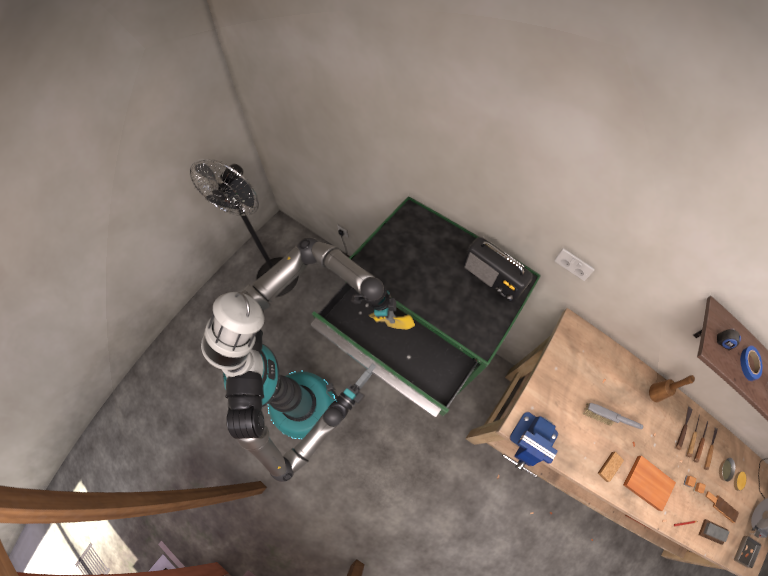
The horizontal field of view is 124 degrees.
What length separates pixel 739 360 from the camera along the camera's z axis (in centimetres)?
70.0

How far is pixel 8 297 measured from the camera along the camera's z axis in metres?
1.082

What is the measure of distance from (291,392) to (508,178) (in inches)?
46.24

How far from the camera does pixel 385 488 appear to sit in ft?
6.056

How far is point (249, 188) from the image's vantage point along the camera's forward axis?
5.063ft

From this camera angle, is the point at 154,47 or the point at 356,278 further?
the point at 154,47

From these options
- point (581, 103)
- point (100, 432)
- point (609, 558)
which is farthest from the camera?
point (100, 432)

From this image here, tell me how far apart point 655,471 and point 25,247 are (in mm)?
3037

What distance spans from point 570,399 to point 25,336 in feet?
9.075

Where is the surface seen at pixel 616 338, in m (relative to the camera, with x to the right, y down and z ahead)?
(1.013, 0.220, 1.304)

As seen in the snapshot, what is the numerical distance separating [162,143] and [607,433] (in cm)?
254.1

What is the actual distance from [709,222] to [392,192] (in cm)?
130.9

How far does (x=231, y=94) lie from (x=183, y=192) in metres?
0.659

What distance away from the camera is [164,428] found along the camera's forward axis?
6.492 ft

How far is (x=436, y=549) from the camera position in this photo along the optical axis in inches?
65.40

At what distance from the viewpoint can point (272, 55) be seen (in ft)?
4.339

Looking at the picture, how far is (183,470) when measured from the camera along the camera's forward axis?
73.08 inches

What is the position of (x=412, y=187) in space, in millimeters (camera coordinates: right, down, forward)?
(124, -438, 1499)

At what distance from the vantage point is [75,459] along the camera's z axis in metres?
1.800

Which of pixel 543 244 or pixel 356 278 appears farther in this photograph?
pixel 543 244

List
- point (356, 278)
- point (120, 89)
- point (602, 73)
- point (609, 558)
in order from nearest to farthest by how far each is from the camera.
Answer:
point (602, 73) → point (356, 278) → point (120, 89) → point (609, 558)

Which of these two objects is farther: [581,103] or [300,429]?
[300,429]

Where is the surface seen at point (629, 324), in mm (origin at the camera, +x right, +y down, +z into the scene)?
(994, 148, 1191)
